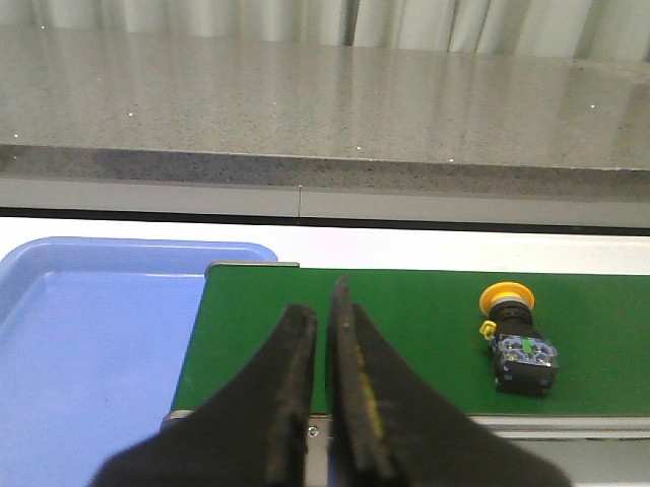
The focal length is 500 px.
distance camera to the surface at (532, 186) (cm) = 60.0
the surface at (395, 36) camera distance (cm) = 104.1
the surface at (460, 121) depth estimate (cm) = 70.4
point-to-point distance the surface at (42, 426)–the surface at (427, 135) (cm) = 51.4
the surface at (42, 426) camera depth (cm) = 36.2
